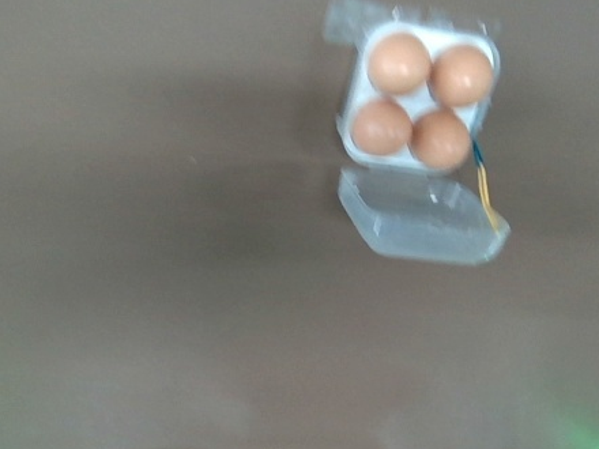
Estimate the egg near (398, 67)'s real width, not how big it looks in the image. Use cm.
4.3 cm
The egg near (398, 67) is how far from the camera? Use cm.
35.9 cm
